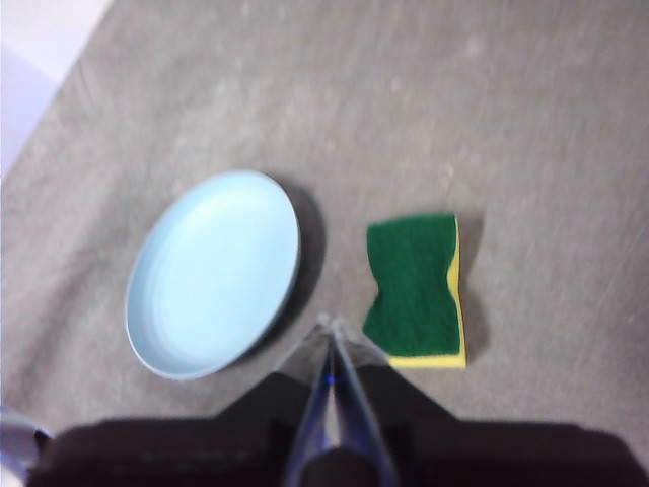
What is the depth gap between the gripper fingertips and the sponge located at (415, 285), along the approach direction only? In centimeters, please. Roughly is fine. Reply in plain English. The axial distance from the jaws to the sponge located at (415, 285) is 16 cm.
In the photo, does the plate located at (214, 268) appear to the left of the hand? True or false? True.
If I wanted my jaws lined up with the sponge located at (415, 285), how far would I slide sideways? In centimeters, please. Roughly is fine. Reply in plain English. Measured left/right from the fingertips, the sponge located at (415, 285) sits 6 cm to the right.
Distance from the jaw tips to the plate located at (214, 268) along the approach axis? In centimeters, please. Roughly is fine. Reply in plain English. The forward offset of the plate located at (214, 268) from the gripper's fingertips along the gripper's pointing direction is 29 cm.
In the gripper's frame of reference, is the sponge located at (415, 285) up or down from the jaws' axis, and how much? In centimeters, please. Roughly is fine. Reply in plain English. The up/down offset of the sponge located at (415, 285) from the tool axis, in the gripper frame, is 6 cm down.
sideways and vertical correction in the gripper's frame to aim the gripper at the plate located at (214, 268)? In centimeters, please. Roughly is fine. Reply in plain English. To center the plate located at (214, 268) on the tool axis, the gripper moves 11 cm to the left and 11 cm down.
